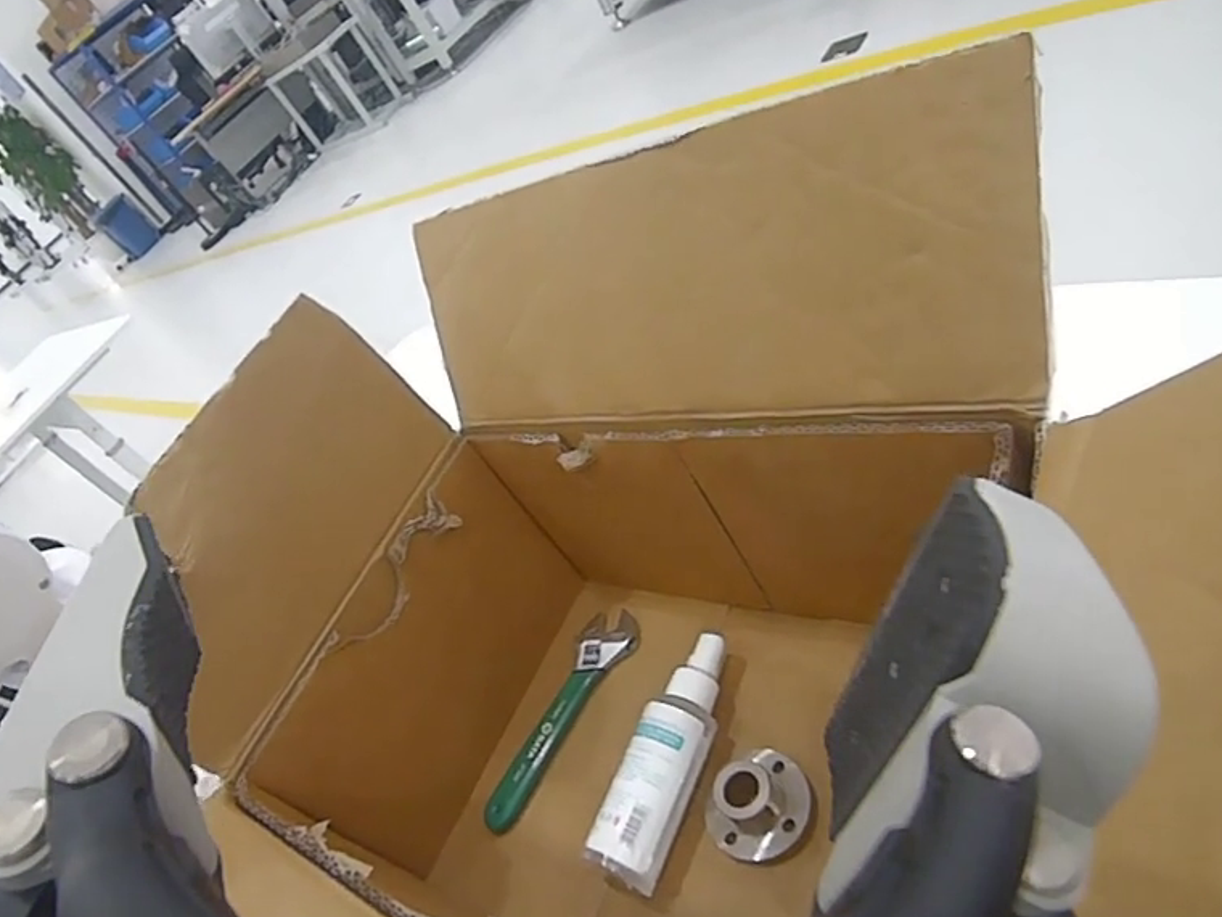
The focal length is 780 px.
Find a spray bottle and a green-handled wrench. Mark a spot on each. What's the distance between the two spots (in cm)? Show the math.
Spray bottle: at (643, 805), depth ≈ 37.4 cm
Green-handled wrench: at (602, 645), depth ≈ 48.5 cm
Offset across the image ≈ 5.7 cm
Depth offset = 48.5 - 37.4 = 11.1 cm
Total distance = sqrt(offset across the image^2 + depth offset^2) = sqrt(5.7^2 + 11.1^2) = 12.5 cm
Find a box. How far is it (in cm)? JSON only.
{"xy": [730, 357], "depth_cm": 32.8}
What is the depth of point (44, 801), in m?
0.078
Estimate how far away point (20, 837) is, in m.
0.076
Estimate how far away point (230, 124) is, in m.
4.931
